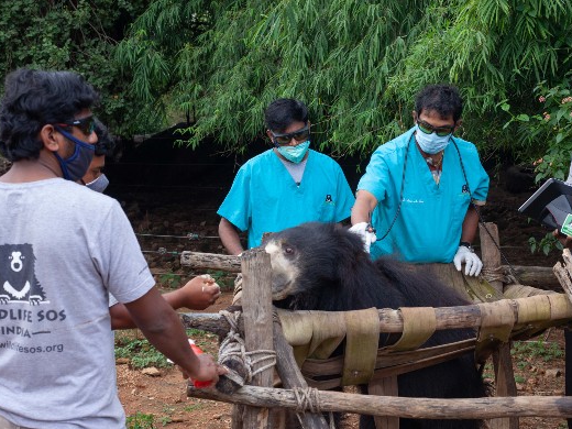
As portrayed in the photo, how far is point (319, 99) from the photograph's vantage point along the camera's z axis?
767 cm

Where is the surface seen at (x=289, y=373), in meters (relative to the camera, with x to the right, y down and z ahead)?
(0.01, 0.58, 3.03)

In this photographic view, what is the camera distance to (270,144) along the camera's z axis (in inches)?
424

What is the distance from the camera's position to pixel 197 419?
582 cm

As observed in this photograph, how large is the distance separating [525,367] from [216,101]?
4.10 m

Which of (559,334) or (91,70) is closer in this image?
(559,334)

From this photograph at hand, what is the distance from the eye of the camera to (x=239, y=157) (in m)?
11.7

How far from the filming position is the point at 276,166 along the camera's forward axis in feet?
14.5

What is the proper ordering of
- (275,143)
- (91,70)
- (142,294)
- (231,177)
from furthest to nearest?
(231,177), (91,70), (275,143), (142,294)

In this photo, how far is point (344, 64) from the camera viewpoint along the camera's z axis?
719 centimetres

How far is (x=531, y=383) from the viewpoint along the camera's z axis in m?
6.56

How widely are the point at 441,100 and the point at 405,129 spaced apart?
7.81 feet

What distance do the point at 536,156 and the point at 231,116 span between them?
374cm

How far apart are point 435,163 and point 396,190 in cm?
26

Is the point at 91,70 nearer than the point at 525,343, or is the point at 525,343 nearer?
the point at 525,343

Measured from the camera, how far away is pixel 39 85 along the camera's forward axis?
2.22 metres

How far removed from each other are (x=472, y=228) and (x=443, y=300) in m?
0.75

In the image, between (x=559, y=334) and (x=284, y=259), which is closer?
(x=284, y=259)

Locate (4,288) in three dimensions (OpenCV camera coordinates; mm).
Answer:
(-728, 192, 2186)

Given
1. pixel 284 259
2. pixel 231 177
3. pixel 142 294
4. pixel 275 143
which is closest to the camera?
pixel 142 294

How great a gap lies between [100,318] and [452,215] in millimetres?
2518

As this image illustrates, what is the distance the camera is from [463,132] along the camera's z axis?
5.87 m

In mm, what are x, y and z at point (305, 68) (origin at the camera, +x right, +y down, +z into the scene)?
(176, -1329, 7555)
